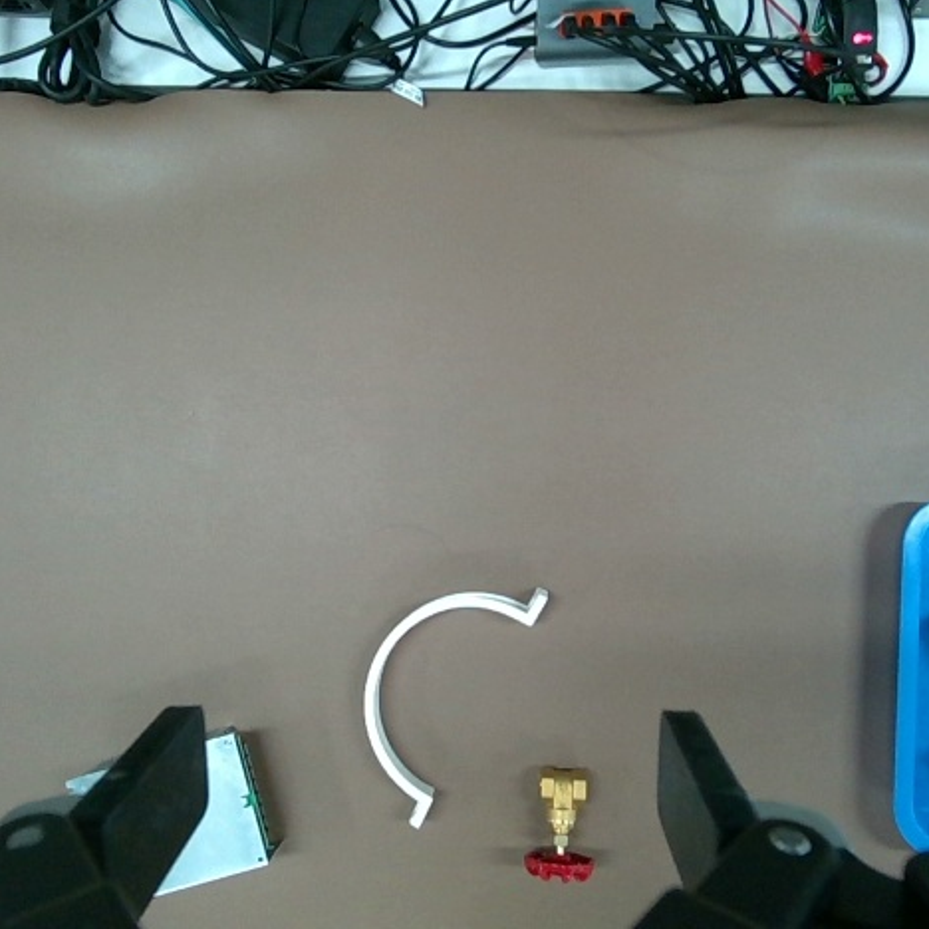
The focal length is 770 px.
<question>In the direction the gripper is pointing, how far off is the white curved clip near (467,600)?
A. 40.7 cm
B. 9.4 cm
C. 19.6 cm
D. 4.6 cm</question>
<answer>A</answer>
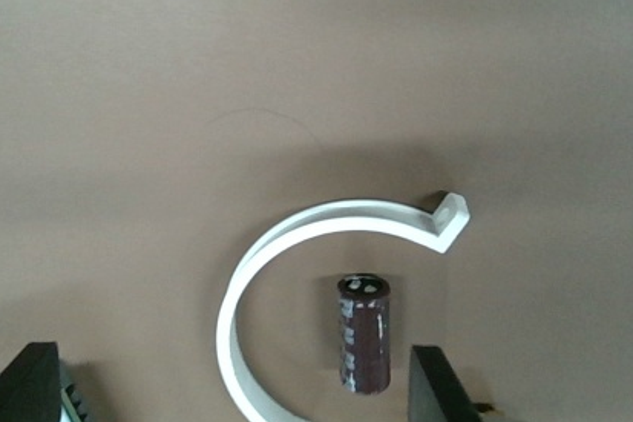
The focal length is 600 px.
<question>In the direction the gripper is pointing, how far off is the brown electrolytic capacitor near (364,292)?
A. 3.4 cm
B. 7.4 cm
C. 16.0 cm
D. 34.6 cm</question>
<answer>C</answer>
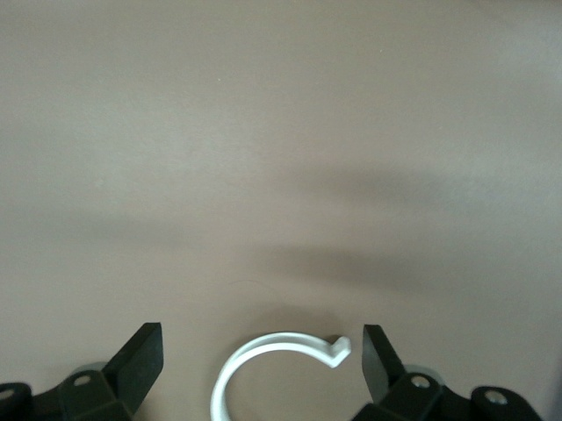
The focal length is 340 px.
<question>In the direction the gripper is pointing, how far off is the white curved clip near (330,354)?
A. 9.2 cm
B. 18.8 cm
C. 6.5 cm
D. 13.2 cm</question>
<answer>B</answer>
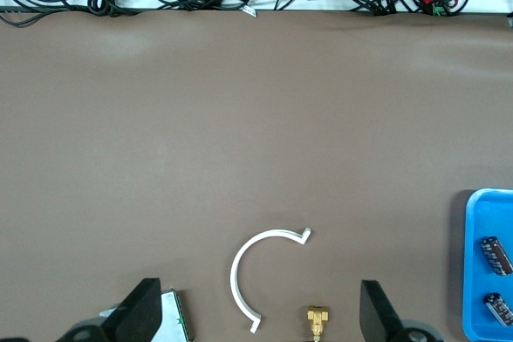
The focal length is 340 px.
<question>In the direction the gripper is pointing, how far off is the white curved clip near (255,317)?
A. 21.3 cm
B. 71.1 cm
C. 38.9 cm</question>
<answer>C</answer>
